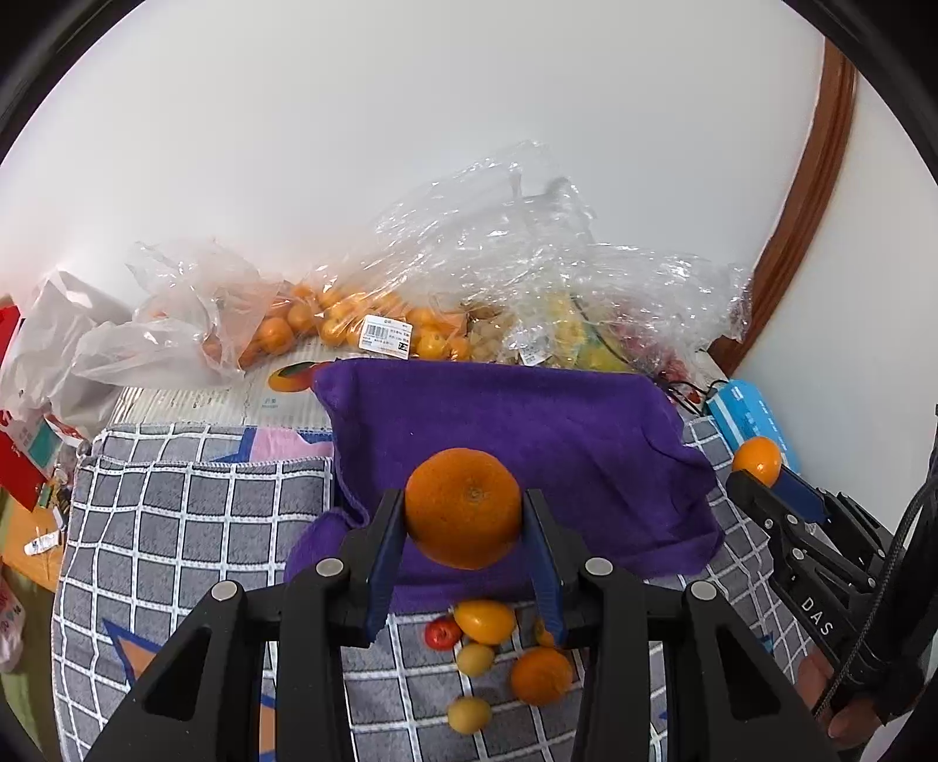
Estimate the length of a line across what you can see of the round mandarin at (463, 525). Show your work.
True span: about 4.0 cm
Endpoints: (463, 448), (463, 570)
Span in pixels = 570 - 448 = 122 px
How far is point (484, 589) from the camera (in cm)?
21.0
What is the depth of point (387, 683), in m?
0.180
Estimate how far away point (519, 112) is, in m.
0.285
